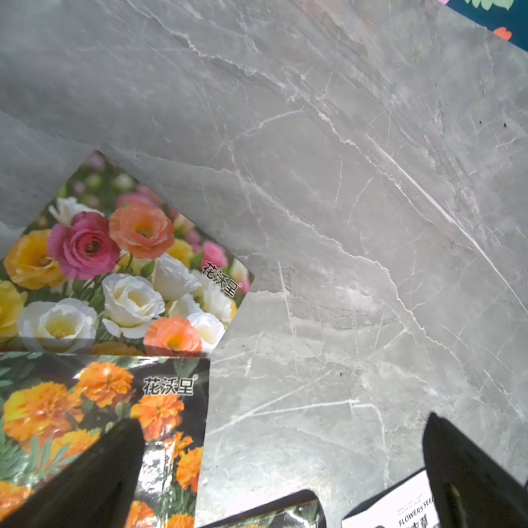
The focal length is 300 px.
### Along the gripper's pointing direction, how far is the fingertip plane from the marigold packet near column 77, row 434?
~0.035 m.

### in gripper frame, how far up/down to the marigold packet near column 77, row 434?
Down: 0.052 m.

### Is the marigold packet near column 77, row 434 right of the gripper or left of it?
Left.

